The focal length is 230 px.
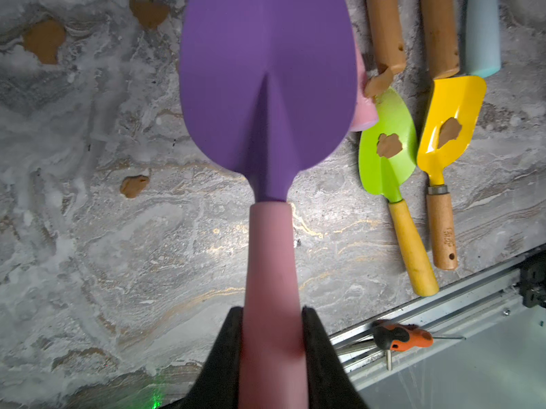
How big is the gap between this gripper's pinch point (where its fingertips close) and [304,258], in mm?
153

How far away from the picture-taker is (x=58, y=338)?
214mm

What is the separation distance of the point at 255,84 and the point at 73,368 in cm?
29.1

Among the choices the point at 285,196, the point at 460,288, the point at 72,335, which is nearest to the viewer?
the point at 285,196

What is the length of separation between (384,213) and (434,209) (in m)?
0.05

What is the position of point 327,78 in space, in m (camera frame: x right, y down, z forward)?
(0.022, -0.047, 0.089)

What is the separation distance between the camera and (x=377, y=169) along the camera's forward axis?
0.778 ft

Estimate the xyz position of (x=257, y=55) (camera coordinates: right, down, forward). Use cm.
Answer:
(-0.6, -5.7, 9.2)

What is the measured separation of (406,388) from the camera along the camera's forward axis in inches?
12.89

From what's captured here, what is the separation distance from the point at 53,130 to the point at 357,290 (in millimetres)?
321

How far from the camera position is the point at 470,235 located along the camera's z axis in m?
0.29

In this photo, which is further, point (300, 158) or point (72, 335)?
point (72, 335)

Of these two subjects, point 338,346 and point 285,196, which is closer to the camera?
point 285,196

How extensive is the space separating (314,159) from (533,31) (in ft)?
1.16

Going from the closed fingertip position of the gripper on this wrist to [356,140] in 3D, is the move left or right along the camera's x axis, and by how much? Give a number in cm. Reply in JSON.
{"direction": "right", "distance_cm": 8.2}

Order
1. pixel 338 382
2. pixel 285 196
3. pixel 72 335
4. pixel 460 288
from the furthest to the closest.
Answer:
1. pixel 460 288
2. pixel 72 335
3. pixel 285 196
4. pixel 338 382

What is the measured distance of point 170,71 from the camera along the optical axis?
0.18 metres

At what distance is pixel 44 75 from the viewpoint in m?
0.17

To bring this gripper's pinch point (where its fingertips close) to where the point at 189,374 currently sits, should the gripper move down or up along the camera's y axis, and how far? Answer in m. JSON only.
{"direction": "down", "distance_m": 0.121}

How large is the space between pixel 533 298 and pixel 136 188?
1.763 feet

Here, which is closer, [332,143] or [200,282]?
[332,143]

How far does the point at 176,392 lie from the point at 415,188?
1.096 ft

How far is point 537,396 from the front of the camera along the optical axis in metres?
0.41

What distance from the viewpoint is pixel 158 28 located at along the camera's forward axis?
0.562 ft

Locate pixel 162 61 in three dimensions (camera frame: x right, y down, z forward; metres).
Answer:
(-0.087, -0.106, 0.177)

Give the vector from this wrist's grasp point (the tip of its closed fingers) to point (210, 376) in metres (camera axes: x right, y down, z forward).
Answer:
(-0.019, -0.002, -0.032)

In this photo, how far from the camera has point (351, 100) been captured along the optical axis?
0.290 feet
